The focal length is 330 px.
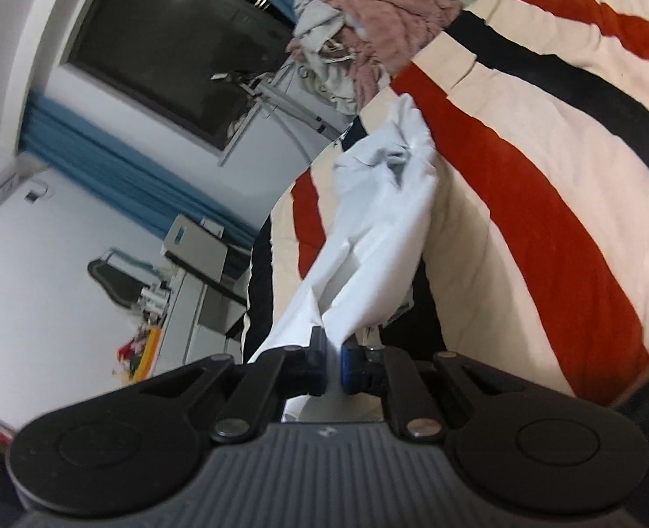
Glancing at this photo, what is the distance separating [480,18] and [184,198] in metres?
1.99

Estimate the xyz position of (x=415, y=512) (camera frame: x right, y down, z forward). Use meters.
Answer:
(0.014, 0.038, 0.038)

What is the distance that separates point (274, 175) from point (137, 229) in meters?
1.07

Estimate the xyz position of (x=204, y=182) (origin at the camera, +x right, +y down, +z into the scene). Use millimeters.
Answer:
(-816, -550, 2078)

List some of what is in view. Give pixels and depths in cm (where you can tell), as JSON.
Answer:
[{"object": "window", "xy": [169, 60]}, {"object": "striped bedcover", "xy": [544, 158], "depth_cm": 31.2}, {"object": "shelf clutter", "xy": [147, 334], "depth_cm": 139.1}]

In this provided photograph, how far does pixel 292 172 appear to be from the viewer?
2047mm

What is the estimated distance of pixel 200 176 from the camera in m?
2.04

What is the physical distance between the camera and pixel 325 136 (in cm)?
163.2

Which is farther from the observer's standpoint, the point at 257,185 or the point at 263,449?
the point at 257,185

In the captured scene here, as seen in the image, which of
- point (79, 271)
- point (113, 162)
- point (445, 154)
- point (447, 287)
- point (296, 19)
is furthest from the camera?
point (113, 162)

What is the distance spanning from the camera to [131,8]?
4.234ft

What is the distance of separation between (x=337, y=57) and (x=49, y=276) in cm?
185.9

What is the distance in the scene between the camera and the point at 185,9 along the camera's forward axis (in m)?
1.39

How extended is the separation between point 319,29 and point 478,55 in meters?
0.89

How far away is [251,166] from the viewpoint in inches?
79.55

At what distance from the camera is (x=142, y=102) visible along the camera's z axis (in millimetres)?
1714

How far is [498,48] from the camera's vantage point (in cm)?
46.5

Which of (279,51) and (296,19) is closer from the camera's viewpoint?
(296,19)
